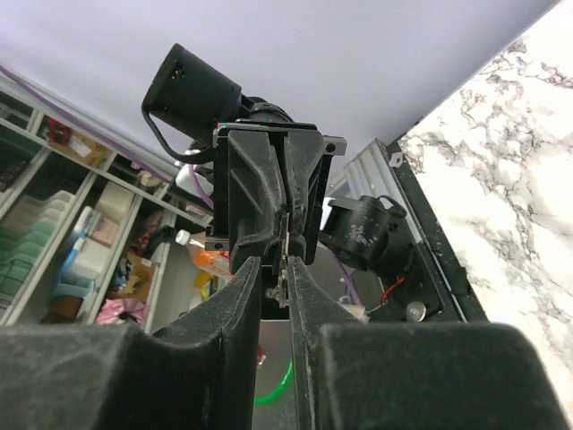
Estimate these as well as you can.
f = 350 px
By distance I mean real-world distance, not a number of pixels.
The distance from the spot at pixel (373, 73) to the spot at pixel (556, 227) is 15 inches.
The spot at pixel (86, 272) sits 80 inches from the camera.
The spot at pixel (373, 73) appears at a camera distance of 24 inches.
